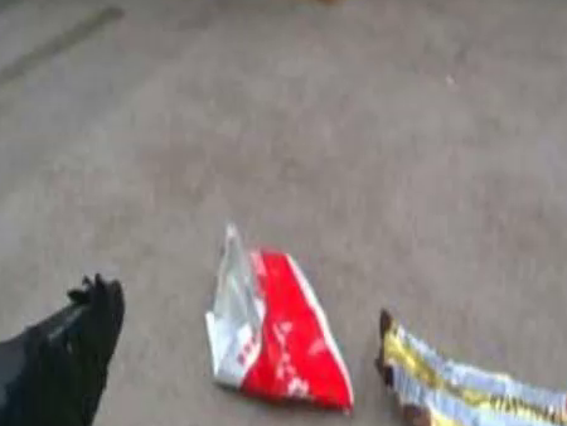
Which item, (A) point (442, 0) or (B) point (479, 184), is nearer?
(B) point (479, 184)

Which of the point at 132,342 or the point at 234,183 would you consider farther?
the point at 234,183

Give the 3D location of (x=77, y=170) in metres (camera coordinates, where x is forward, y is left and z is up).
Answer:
(0.702, 0.226, 0.033)

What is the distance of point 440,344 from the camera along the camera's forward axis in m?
0.511

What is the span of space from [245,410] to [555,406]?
0.783ft

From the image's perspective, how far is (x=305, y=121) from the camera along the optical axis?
79.4 cm

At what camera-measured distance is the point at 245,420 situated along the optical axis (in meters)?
0.454

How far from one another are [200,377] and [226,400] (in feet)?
0.096

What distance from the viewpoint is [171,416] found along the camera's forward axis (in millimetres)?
457

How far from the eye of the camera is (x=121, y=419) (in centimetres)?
45.5

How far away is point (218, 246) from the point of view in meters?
0.608

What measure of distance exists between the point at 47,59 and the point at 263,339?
0.603 meters

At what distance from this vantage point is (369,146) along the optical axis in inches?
29.52

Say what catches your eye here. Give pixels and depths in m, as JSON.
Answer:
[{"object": "packet", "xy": [281, 335], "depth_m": 0.477}, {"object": "wrapper", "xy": [502, 415], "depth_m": 0.447}]

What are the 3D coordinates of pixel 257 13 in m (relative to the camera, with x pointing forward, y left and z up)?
(1.064, 0.041, 0.247)

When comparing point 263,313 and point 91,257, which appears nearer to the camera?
point 263,313

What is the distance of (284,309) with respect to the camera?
1.655 feet

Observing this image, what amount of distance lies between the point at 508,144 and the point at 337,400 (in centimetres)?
42.9
